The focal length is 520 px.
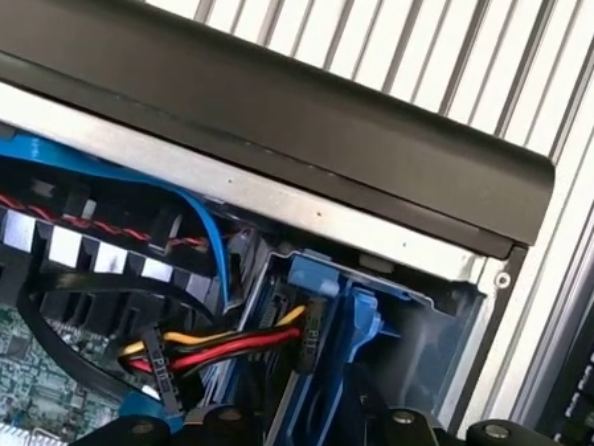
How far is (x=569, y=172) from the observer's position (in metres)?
0.354

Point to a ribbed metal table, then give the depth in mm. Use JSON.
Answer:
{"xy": [375, 3], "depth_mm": 335}

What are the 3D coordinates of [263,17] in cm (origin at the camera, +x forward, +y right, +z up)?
(32.8, -2.1, 12.8)

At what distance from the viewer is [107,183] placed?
0.709ft

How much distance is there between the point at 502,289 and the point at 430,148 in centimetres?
5.0

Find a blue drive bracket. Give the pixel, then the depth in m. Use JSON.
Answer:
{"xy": [338, 350], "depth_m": 0.211}

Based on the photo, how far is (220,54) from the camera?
6.06 inches

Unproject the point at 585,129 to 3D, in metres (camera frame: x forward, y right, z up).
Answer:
(0.354, 0.190, 0.062)

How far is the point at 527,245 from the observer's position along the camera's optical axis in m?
0.169

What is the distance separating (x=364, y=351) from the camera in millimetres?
241

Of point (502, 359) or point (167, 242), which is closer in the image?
point (167, 242)

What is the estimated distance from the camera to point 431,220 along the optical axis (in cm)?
16.4

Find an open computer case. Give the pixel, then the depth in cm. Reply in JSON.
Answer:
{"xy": [241, 97], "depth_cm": 15.4}

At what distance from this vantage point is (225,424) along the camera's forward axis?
0.336 feet

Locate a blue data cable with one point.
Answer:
[109,171]

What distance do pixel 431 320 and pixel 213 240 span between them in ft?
0.307

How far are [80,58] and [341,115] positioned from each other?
0.079 metres

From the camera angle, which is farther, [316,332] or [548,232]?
[548,232]

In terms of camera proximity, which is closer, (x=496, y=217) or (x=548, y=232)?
(x=496, y=217)

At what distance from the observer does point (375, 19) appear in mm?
336

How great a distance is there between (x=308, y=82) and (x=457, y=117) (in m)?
0.213
